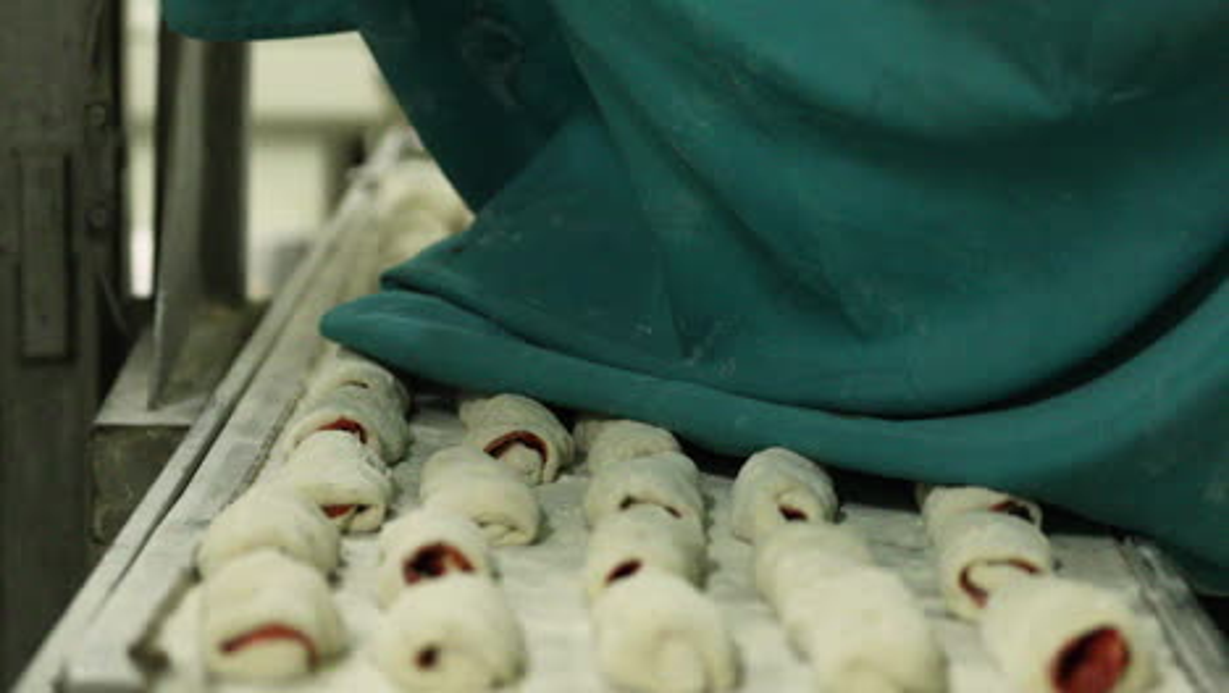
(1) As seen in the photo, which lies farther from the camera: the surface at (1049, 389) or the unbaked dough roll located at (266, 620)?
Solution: the surface at (1049, 389)
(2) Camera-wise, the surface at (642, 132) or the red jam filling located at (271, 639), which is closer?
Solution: the red jam filling located at (271, 639)
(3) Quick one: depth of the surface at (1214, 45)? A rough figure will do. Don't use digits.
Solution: one hundred twenty-seven centimetres
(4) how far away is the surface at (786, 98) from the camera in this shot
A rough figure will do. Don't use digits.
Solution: one hundred thirty-two centimetres
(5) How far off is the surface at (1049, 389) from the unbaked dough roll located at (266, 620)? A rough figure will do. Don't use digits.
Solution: forty-four centimetres
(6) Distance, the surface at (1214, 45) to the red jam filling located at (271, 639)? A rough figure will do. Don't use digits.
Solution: fifty-two centimetres
